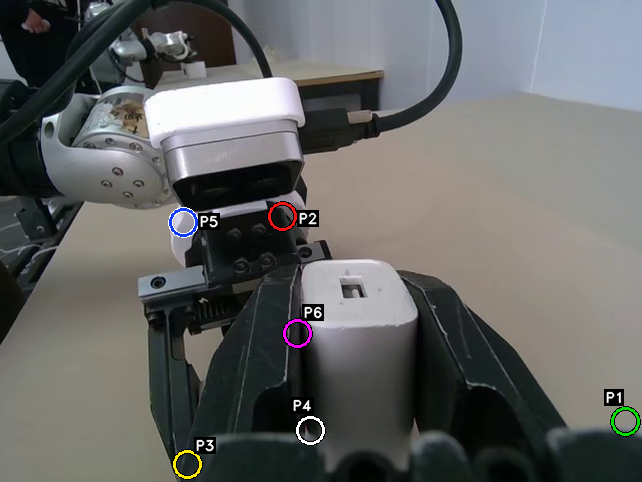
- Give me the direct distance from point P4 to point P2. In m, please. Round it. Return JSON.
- {"value_m": 0.11}
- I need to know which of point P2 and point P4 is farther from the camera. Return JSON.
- {"value": "point P2"}
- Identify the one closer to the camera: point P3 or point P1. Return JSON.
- {"value": "point P3"}
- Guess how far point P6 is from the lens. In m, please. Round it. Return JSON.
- {"value_m": 0.07}
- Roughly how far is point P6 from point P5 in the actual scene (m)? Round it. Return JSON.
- {"value_m": 0.12}
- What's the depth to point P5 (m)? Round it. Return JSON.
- {"value_m": 0.17}
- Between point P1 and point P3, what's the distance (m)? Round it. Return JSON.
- {"value_m": 0.19}
